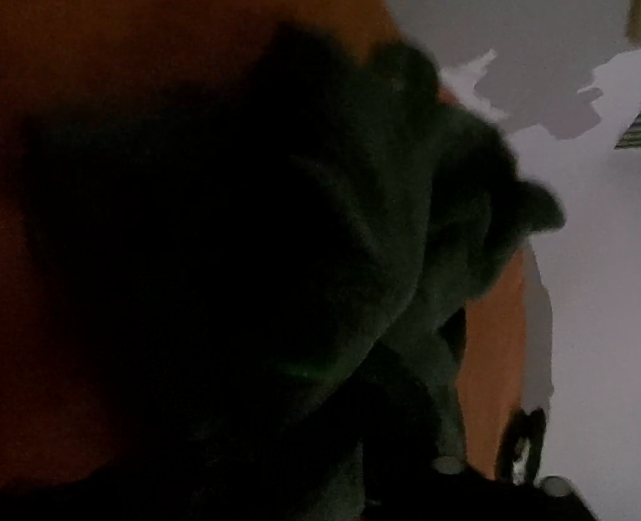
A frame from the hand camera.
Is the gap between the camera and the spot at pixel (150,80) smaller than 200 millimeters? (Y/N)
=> Y
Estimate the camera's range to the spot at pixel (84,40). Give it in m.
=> 0.084 meters
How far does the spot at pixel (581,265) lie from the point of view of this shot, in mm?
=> 1227 millimeters
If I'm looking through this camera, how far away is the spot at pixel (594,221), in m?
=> 1.182 meters
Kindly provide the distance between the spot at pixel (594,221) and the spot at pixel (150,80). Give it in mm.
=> 1549 millimeters
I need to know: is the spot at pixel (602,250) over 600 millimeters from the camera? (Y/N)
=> Y
